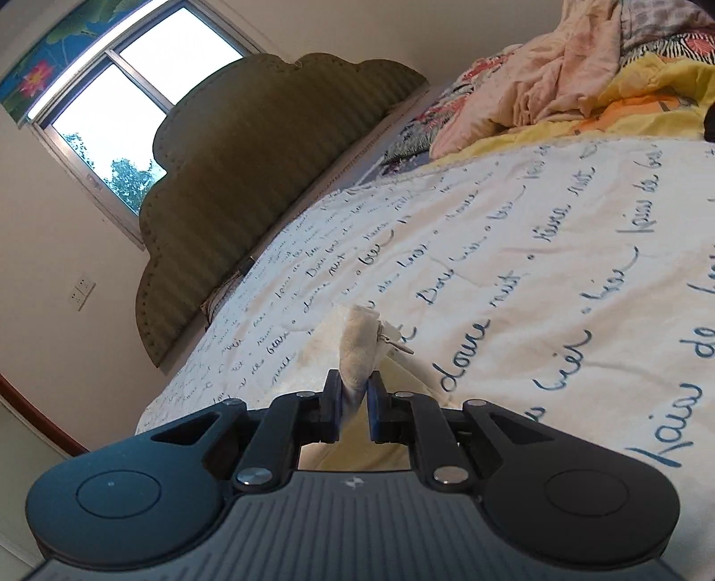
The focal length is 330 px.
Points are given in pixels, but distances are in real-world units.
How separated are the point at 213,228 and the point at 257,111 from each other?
22.89 inches

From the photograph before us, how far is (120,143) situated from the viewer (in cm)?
116.8

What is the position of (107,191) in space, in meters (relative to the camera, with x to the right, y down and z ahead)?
(-1.137, -0.499, 1.165)

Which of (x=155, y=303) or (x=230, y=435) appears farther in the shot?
(x=155, y=303)

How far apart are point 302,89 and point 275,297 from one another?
1.353m

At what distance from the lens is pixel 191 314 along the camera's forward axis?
1.365m

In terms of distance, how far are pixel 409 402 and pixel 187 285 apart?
4.793 feet

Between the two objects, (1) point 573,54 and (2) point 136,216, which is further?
(2) point 136,216

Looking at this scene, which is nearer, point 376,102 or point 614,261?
point 614,261

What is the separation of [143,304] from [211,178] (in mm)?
632

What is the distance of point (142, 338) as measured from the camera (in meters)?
1.287

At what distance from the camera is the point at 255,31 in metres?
1.248

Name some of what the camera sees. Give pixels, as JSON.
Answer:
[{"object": "pants", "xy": [358, 350]}]

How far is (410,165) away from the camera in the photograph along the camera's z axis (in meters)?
0.684

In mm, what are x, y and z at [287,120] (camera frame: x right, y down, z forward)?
(-317, -842, 1380)

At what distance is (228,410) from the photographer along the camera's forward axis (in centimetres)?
7.8

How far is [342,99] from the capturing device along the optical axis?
1465 mm

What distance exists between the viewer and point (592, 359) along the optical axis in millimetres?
120
